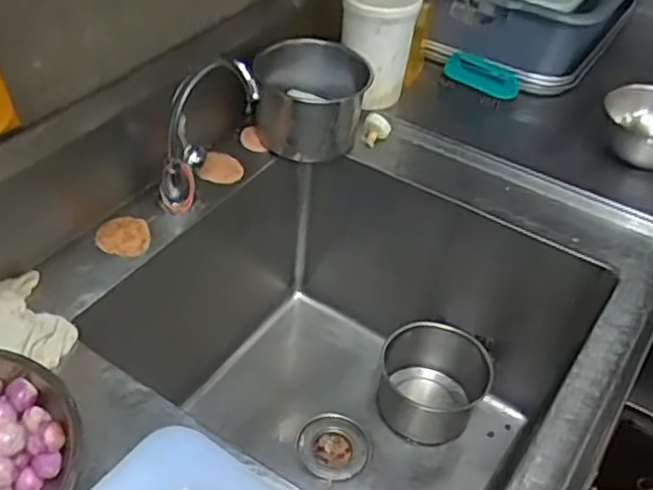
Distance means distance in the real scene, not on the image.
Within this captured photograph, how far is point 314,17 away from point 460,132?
1.026 ft

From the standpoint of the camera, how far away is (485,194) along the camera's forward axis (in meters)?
1.011

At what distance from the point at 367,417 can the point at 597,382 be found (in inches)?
17.47

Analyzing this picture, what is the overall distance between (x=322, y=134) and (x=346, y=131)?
2.46 inches

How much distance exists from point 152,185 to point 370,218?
1.133 feet

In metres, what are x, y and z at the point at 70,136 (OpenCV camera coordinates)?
(-0.336, -0.143, 0.867)

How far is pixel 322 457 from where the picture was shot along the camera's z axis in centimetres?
107.1

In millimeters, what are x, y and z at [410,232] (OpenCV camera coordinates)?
(129, -18, 1057)

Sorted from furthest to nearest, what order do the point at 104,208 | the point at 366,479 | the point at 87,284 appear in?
the point at 366,479
the point at 104,208
the point at 87,284

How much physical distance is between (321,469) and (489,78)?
29.04 inches

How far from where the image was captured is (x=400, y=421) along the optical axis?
1.093 m

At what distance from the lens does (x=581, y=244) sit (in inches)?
37.13

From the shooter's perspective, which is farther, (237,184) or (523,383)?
(523,383)

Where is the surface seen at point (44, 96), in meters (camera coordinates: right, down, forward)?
(-0.339, -0.178, 0.797)

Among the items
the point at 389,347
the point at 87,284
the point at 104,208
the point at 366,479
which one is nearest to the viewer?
the point at 87,284

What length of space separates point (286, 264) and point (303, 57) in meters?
0.388

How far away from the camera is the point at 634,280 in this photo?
2.933 feet

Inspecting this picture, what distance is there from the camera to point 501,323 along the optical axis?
3.572 feet

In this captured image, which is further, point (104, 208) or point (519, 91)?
point (519, 91)

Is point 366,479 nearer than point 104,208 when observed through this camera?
No

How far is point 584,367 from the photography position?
77.8cm

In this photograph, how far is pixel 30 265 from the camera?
0.818m

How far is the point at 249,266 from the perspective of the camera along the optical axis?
129.9 cm
